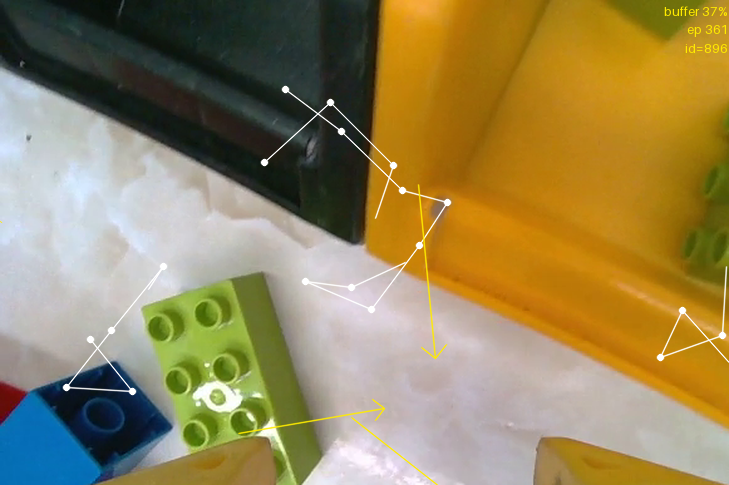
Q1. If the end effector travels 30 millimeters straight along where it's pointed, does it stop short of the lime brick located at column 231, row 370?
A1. Yes

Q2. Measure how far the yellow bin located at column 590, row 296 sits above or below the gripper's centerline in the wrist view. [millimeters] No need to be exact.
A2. Shift 27 millimeters up to line up.

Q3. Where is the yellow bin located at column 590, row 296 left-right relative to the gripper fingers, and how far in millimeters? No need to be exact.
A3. For the yellow bin located at column 590, row 296: 36 millimeters right.

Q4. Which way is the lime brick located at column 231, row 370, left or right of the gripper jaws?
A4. I'm going with left.

